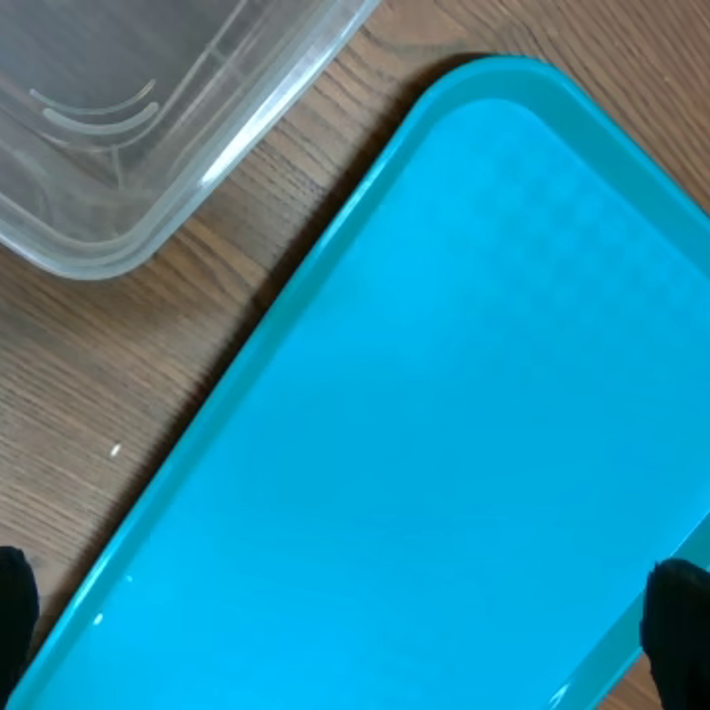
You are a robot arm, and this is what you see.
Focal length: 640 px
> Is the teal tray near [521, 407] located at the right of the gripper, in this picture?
yes
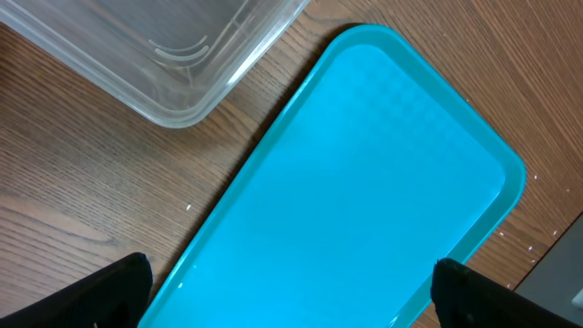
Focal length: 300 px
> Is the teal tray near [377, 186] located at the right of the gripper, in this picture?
yes
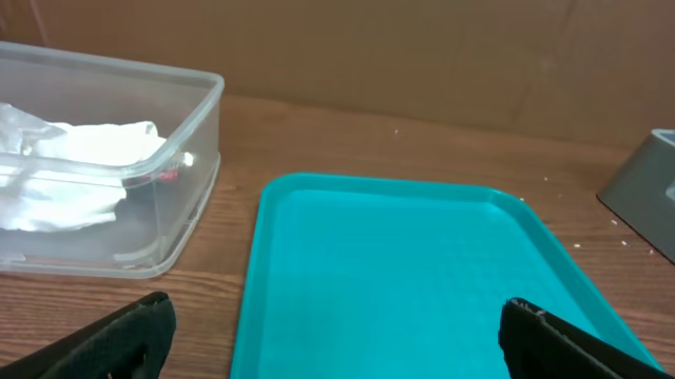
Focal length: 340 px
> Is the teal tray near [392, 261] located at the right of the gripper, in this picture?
yes
